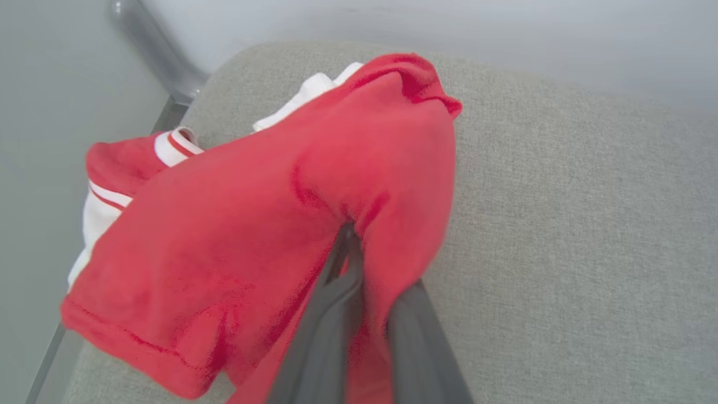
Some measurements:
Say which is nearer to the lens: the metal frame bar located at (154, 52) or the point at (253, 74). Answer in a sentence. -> Of the metal frame bar located at (154, 52) and the point at (253, 74), nearest the camera position is the point at (253, 74).
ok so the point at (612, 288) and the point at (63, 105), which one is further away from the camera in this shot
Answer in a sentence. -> Seen from the camera, of the point at (612, 288) and the point at (63, 105) the further one is the point at (63, 105).
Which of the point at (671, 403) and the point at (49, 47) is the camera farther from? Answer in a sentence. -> Of the point at (671, 403) and the point at (49, 47), the one with the larger depth is the point at (49, 47).
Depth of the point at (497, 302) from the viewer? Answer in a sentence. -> The camera is separated from the point at (497, 302) by 20.2 centimetres.
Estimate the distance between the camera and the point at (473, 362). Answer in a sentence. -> The distance between the lens and the point at (473, 362) is 19.0 centimetres.
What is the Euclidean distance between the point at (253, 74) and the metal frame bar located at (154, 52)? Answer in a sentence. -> The direct distance between the point at (253, 74) and the metal frame bar located at (154, 52) works out to 32.4 centimetres.
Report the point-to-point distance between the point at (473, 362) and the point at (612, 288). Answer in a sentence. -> The 3D distance between the point at (473, 362) and the point at (612, 288) comes to 10.2 centimetres.
